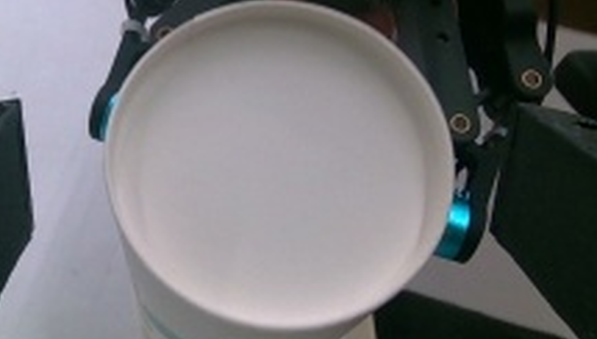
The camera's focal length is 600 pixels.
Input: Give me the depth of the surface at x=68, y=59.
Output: About 0.329 m from the camera.
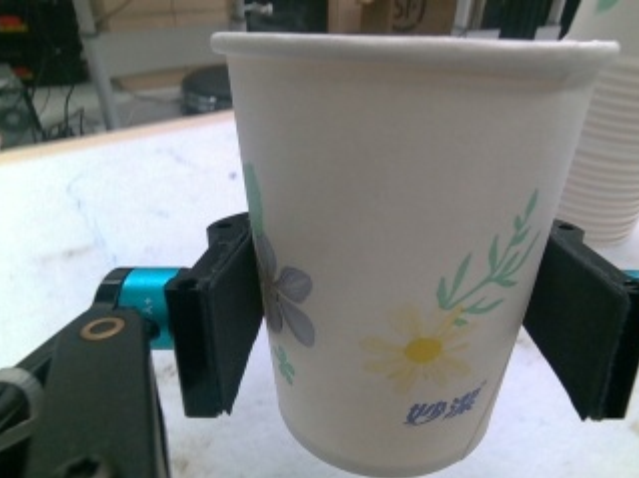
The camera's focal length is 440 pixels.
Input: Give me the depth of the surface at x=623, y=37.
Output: About 0.188 m from the camera.
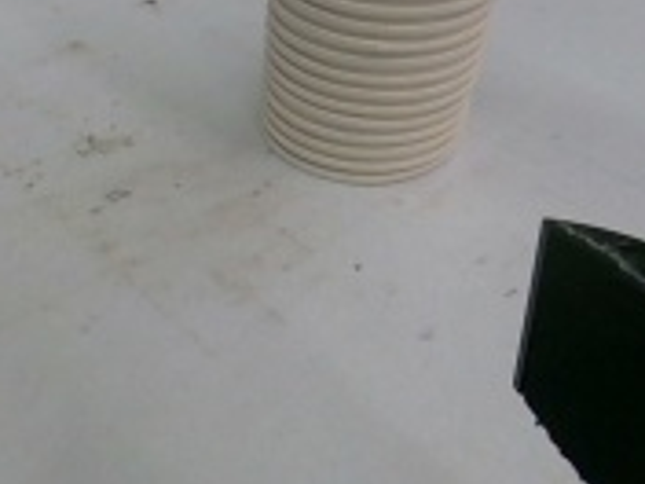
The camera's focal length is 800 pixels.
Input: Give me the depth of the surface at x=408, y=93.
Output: About 0.259 m from the camera.
